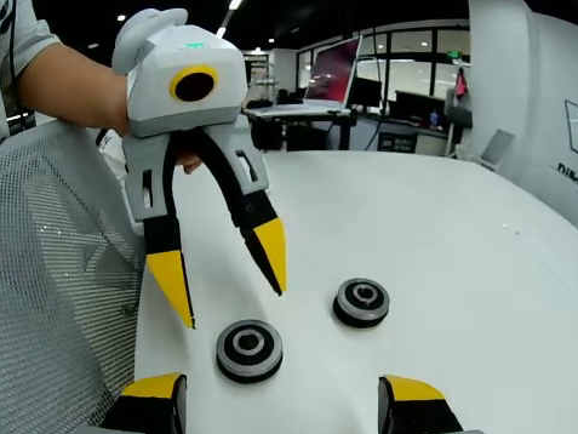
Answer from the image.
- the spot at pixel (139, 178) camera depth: 143 mm
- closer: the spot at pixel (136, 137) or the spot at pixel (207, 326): the spot at pixel (136, 137)
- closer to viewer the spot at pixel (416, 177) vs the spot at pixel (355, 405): the spot at pixel (355, 405)
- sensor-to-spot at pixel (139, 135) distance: 144 mm
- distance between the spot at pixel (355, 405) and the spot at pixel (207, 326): 119 mm
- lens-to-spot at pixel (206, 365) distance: 142 mm
